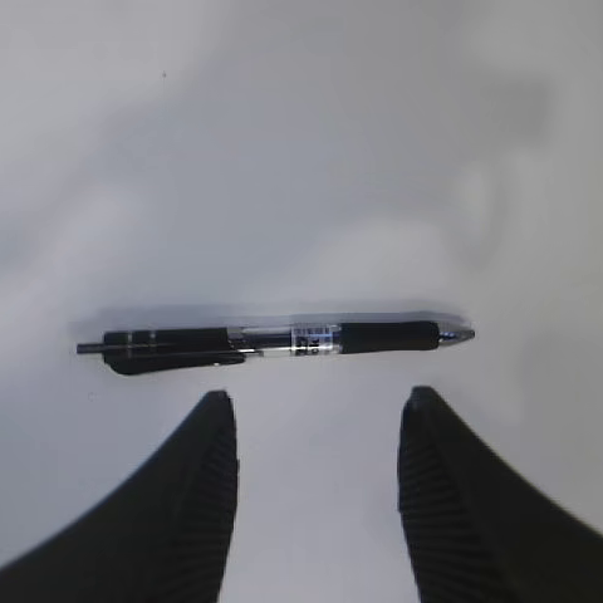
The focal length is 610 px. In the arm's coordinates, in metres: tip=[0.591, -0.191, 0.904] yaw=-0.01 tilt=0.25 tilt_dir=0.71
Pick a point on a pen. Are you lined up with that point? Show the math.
Pen: at (133, 352)
Spot straight below the gripper: (253, 268)
Error right in the picture ~ -0.043 m
Error up in the picture ~ -0.024 m
Picture right, in the arm's axes = (cos(yaw), sin(yaw)) = (cos(-0.01), sin(-0.01)) = (1.000, -0.010)
Picture up, in the arm's axes = (-sin(yaw), cos(yaw)) = (0.010, 1.000)
Move = error right * picture right + error up * picture up = -0.043 * (1.000, -0.010) + (-0.024) * (0.010, 1.000) = (-0.043, -0.024) m
Target = tip + move = (0.591, -0.191) + (-0.043, -0.024) = (0.548, -0.215) m
Length of the move = sqrt((-0.043)**2 + (-0.024)**2) = 0.049 m
Lined up (within 0.02 m)? 0.049 >= 0.02, so no
